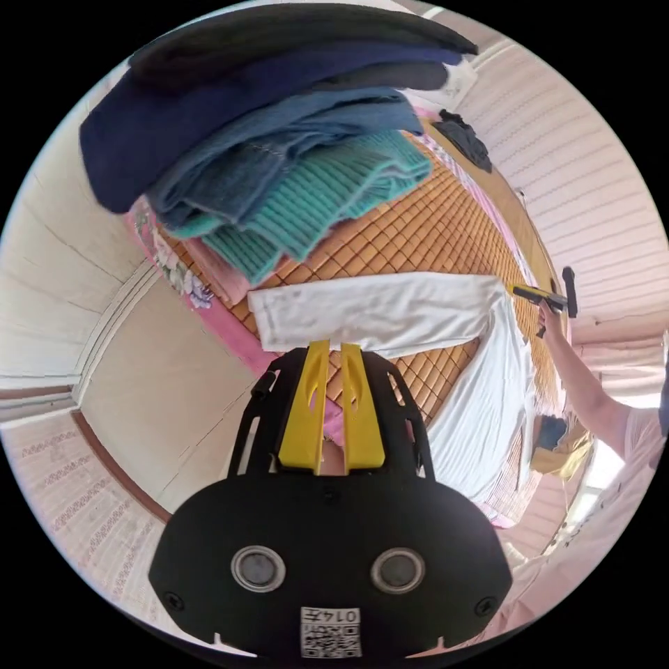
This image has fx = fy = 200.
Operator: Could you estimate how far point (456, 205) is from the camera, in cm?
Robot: 50.5 cm
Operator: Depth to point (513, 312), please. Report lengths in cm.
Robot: 53.8 cm
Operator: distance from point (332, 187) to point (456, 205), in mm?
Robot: 638 mm
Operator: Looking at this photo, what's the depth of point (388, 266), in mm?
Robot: 371 mm
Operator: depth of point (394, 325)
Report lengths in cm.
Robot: 35.7 cm
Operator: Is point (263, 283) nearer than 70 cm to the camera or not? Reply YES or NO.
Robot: YES
